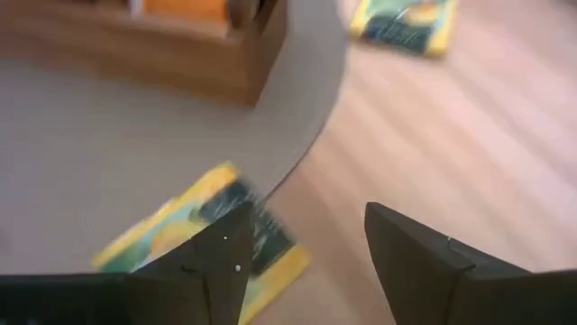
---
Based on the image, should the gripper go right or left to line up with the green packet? right
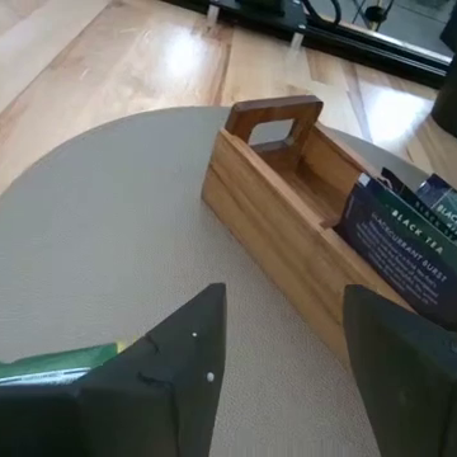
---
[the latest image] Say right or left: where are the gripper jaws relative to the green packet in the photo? right
